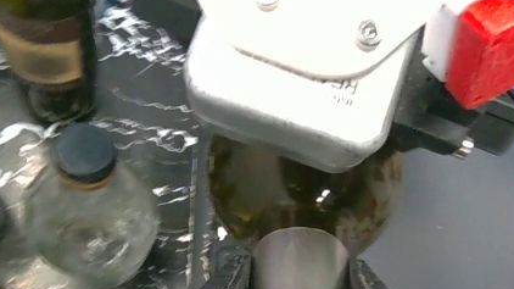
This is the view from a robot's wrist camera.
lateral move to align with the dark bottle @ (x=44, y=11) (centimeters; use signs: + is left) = 16.7
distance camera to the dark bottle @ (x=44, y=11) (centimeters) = 30.8
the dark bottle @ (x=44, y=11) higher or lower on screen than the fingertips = higher
